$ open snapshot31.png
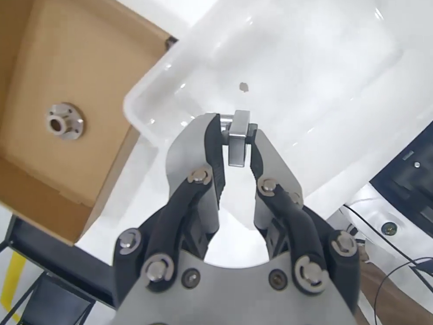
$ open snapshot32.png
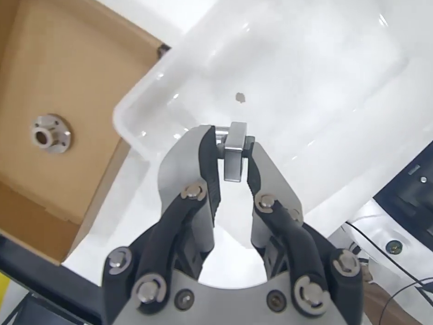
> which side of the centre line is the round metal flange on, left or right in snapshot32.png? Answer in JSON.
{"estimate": "left"}
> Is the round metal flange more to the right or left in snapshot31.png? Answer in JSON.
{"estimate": "left"}
